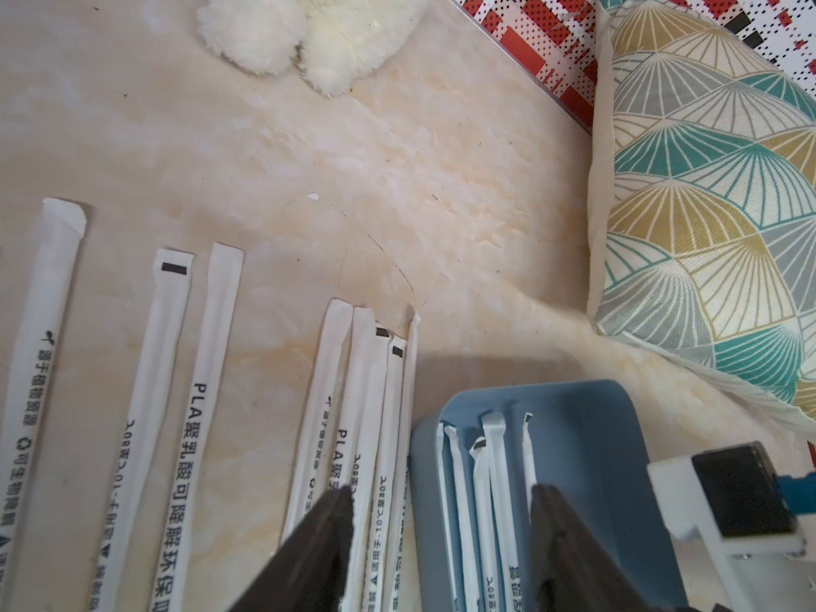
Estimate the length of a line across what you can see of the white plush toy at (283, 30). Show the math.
Actual size ≈ 13.6 cm
Edges: (199, 30), (411, 30)
Apparent size = 411 − 199 = 212 px
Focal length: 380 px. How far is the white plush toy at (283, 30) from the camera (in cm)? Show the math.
Distance from the camera = focal length × actual size ÷ apparent size = 380 × 13.6 ÷ 212 = 24.4 cm
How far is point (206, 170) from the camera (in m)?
0.206
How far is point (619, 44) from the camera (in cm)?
40.0
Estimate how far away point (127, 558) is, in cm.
14.2
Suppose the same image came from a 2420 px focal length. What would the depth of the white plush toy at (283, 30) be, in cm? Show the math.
Distance from the camera = focal length × actual size ÷ apparent size = 2420 × 13.6 ÷ 212 = 155.2 cm
